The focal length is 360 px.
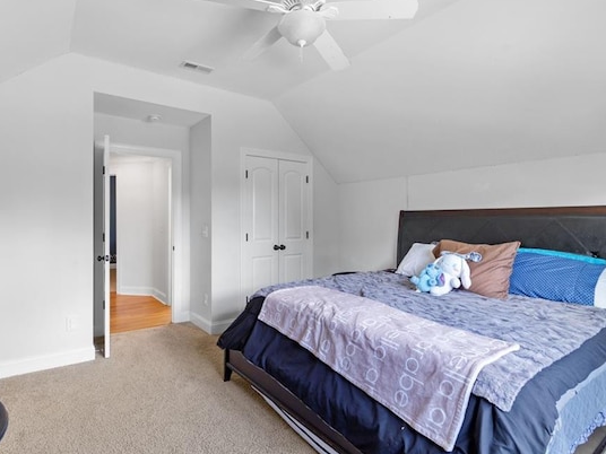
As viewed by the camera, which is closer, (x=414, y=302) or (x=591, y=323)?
(x=591, y=323)

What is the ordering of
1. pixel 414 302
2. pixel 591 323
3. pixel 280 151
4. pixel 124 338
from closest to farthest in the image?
1. pixel 591 323
2. pixel 414 302
3. pixel 124 338
4. pixel 280 151

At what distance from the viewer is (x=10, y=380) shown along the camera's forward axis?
9.11 feet

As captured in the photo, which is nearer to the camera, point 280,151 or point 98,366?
point 98,366

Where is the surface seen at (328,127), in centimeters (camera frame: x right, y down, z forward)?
(29, -115, 413)

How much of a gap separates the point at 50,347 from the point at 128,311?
1824 mm

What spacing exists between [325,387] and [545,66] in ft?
8.14

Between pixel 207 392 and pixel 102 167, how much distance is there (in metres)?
2.55

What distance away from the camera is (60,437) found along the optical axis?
207cm

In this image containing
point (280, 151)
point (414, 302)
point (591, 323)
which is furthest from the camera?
point (280, 151)

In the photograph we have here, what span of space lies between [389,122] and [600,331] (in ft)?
7.99

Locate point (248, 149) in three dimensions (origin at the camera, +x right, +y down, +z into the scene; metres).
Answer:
(-0.64, -0.91, 4.18)

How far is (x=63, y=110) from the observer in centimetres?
304

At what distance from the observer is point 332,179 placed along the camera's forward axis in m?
5.04

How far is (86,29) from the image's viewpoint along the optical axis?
269cm

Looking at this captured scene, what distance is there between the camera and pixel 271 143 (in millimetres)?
4391

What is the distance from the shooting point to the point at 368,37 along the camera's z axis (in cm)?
276

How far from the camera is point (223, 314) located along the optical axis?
13.1 ft

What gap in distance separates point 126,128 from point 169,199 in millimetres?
1066

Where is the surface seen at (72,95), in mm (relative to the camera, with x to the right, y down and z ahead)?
(-2001, -1145, 3078)

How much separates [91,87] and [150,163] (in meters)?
2.38

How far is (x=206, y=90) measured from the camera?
383 centimetres

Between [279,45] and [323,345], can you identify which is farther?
[279,45]
